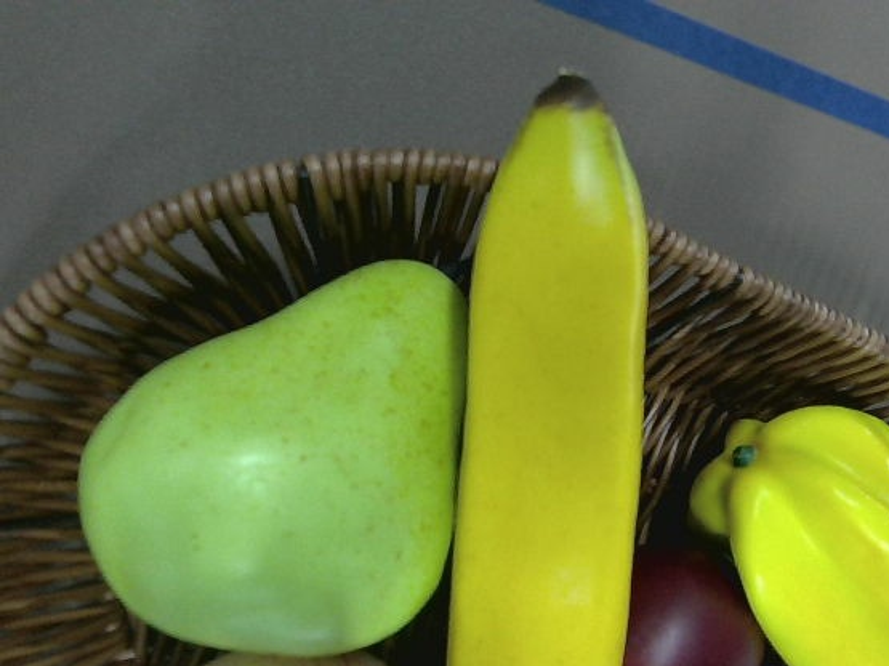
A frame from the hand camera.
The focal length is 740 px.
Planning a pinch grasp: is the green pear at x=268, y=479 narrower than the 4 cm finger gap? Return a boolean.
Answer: False
